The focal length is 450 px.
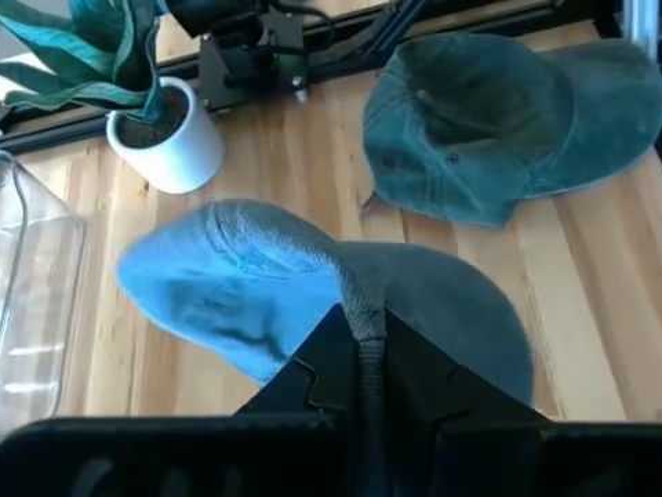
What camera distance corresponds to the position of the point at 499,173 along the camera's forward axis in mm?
358

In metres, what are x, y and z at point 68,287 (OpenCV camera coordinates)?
(-0.286, 0.043, 0.481)

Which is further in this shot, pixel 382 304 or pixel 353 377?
pixel 382 304

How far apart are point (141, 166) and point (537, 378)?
0.41 meters

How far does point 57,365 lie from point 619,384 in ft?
1.66

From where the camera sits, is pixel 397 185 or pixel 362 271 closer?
pixel 362 271

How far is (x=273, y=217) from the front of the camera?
0.368 feet

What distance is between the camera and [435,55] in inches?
16.06

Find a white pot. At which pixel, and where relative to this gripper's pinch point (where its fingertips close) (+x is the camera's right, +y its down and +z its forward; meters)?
(167, 138), offset (-0.169, -0.127, 0.325)

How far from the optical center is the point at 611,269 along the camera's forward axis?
0.37 metres

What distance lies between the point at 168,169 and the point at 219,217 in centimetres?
37.7

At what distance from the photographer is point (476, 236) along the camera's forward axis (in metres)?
0.41

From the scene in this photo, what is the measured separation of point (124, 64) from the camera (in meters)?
0.35

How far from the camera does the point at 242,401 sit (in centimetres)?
38.8

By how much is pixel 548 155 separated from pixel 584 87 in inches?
3.04

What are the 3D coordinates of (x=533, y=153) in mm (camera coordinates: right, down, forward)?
(163, -76, 360)

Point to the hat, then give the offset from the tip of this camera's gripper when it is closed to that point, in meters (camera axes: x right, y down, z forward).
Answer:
(257, 282), offset (-0.030, -0.011, 0.015)

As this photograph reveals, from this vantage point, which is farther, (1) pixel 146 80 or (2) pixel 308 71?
(2) pixel 308 71

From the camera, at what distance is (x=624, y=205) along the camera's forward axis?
1.276 ft
